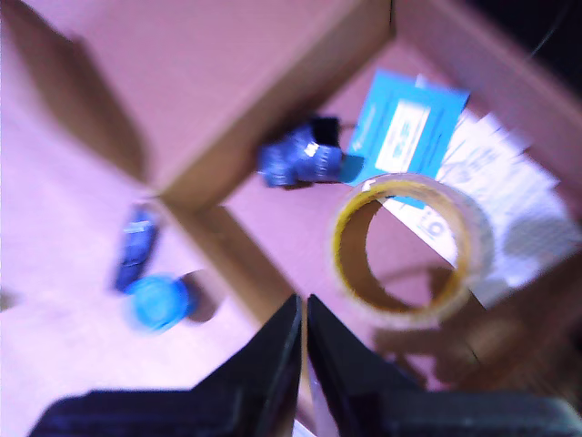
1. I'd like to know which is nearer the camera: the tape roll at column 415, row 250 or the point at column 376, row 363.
point at column 376, row 363
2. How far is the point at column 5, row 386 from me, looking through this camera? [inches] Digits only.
12.6
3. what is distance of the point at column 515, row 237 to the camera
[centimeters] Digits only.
27.1
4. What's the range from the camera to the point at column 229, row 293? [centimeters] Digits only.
23.2
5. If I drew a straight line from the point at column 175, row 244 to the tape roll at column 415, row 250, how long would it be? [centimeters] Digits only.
17.5
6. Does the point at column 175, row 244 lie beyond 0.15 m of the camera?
Yep.
